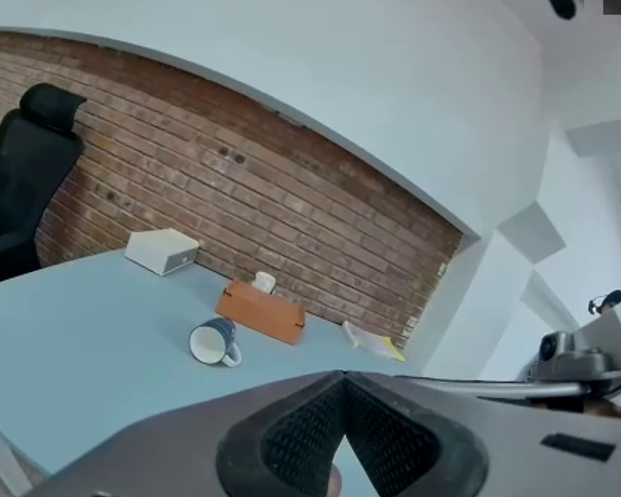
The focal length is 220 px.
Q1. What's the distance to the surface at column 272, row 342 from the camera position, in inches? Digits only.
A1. 22.2

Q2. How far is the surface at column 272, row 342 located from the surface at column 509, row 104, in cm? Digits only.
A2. 148.2

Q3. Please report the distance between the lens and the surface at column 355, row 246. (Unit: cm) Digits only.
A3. 90.5

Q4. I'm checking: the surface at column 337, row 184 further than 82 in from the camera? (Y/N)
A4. N

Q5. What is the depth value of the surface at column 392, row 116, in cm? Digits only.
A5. 72.5

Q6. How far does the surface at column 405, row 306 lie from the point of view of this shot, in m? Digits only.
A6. 0.967

